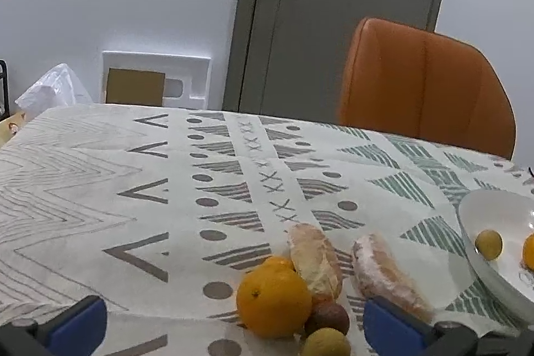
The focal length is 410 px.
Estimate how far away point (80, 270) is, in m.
0.240
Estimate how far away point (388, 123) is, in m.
0.752
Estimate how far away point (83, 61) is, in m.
1.580
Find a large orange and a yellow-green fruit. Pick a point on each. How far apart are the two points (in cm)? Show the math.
Large orange: at (273, 298), depth: about 21.0 cm
Yellow-green fruit: at (324, 353), depth: about 19.5 cm
Gap across the image: about 3.7 cm
Depth gap = 21.0 - 19.5 = 1.5 cm
Straight-line distance = sqrt(gap across the image^2 + depth gap^2) = sqrt(3.7^2 + 1.5^2) = 4.0 cm
